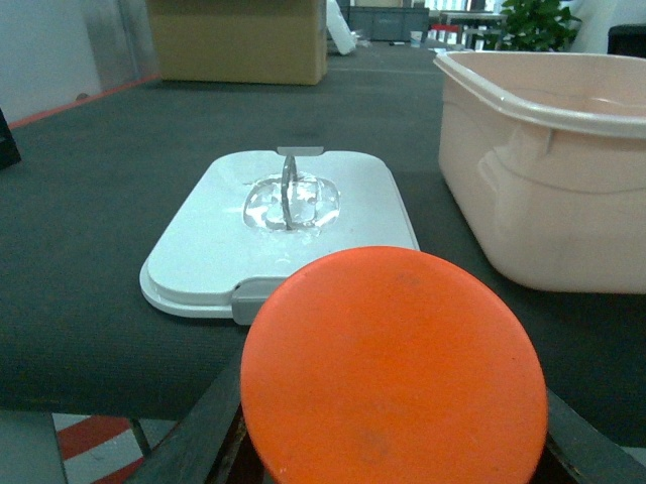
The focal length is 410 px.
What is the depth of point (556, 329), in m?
0.295
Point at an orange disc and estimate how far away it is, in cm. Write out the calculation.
Location: (394, 369)
Opposite edges: (241, 365), (540, 365)
Apparent size = 540 − 241 = 299 px
Real size ≈ 4.8 cm
Depth = focal length × real size / apparent size = 410 × 4.8 / 299 = 6.6 cm
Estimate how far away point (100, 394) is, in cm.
28.1
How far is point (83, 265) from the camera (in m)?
0.358
